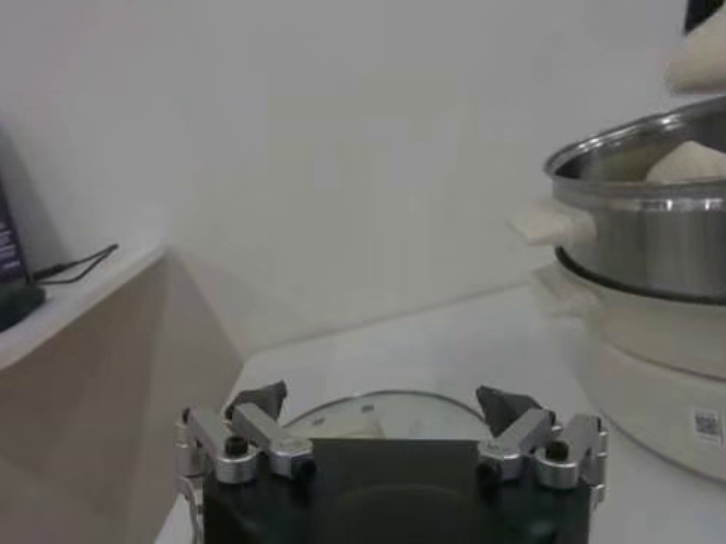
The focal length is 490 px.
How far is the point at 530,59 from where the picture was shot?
1.989 feet

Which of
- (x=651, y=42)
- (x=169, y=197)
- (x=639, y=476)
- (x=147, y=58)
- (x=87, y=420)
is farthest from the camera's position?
(x=87, y=420)

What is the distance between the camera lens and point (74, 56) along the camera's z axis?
2.117 ft

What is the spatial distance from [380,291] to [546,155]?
296 mm

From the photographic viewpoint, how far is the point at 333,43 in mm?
619

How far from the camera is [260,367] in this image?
70.8cm

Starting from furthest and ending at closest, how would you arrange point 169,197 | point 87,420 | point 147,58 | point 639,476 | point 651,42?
point 87,420 > point 169,197 > point 147,58 > point 651,42 > point 639,476

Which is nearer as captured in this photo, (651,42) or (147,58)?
(651,42)

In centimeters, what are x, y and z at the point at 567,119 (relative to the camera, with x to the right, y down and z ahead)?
(26.5, -19.8, 62.8)

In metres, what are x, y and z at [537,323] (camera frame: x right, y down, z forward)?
(0.215, 0.063, 0.597)

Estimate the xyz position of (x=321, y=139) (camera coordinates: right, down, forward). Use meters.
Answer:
(-0.056, -0.179, 0.659)

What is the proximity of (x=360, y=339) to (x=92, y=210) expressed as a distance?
43.5 cm

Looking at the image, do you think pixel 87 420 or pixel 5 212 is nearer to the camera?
pixel 5 212

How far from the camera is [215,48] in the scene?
630 millimetres

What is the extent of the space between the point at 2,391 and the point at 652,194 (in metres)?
0.976

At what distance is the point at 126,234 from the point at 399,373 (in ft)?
1.486

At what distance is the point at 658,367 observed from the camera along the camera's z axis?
1.080 ft

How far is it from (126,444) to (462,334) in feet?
2.035

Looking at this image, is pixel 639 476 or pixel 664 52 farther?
pixel 664 52

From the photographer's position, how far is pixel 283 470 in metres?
0.145

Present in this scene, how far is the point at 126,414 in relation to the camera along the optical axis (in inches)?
32.29

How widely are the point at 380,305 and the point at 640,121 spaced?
0.412 metres

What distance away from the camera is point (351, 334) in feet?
2.354
